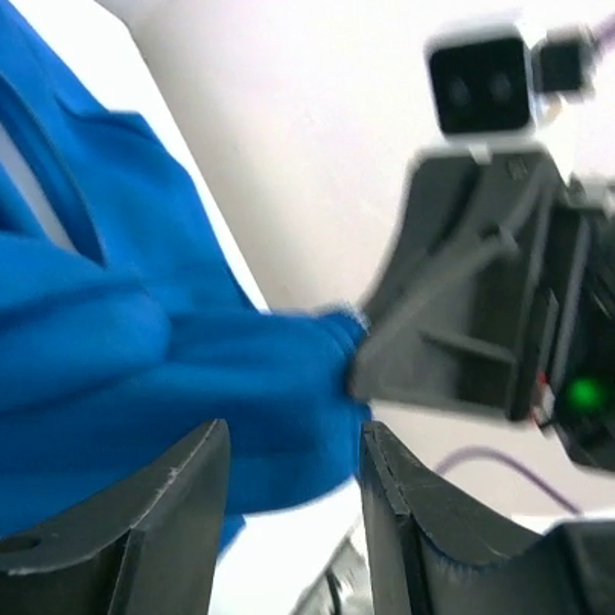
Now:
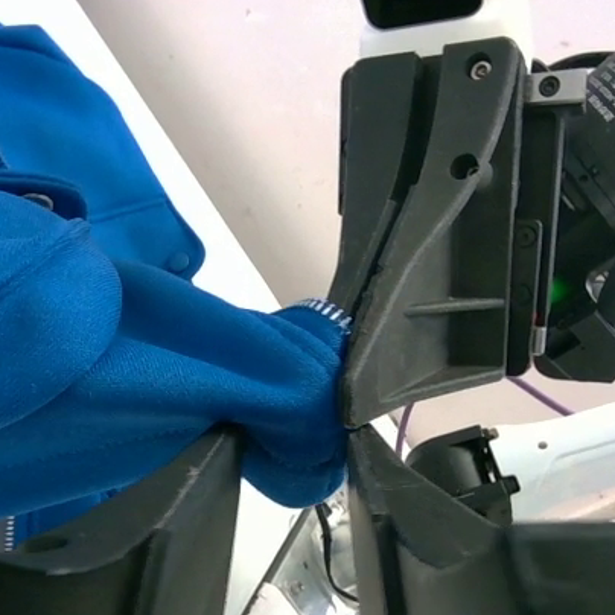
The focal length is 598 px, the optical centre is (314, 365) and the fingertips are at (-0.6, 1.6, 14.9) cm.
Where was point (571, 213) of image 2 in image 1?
[606, 319]
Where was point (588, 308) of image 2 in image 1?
out of view
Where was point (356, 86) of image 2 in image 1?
[419, 176]
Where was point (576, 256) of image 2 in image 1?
[607, 353]
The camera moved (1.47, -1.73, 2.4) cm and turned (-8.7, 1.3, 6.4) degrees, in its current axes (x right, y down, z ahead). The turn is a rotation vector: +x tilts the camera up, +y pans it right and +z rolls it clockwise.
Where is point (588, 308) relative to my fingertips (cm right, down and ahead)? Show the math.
In image 1: out of view, so can't triangulate
Estimated depth ~ 27.9 cm
Right of the camera = (x - centre x) * depth / focal length = (588 - 314) * 27.9 / 598 = 12.8 cm
Down from the camera = (y - centre y) * depth / focal length = (308 - 365) * 27.9 / 598 = -2.7 cm
From the fingertips = (right, down, depth) - fingertips = (12.8, -2.7, 27.9) - (-0.6, 1.6, 14.9) = (13.4, -4.3, 13.0) cm
If I closed now, would that point be between the fingertips? no
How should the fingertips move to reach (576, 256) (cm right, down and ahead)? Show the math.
In image 1: (607, 353)
Lens distortion: small
Corrected for the turn = (607, 353) rotated by (8.7, -1.3, -6.4) degrees = (587, 230)
Parallax in y = 230 - 256 = -26 px
Pixels from centre = 230 - 365 = -135 px
Depth = (focal length * move down - pixels from centre * move ahead) / parallax = (598 * (-1.73) - (-135) * 2.4) / (-26) = (-1034.54 - (-324)) / (-26) = -710.54 / (-26) = 27.3 cm
Right of the camera = (x - centre x) * depth / focal length = (576 - 314) * 27.3 / 598 = 12.0 cm
Down from the camera = (y - centre y) * depth / focal length = (256 - 365) * 27.3 / 598 = -5.0 cm
From the fingertips = (right, down, depth) - fingertips = (12.0, -5.0, 27.3) - (-0.6, 1.6, 14.9) = (12.6, -6.6, 12.4) cm
If I closed now, would that point be between the fingertips? no
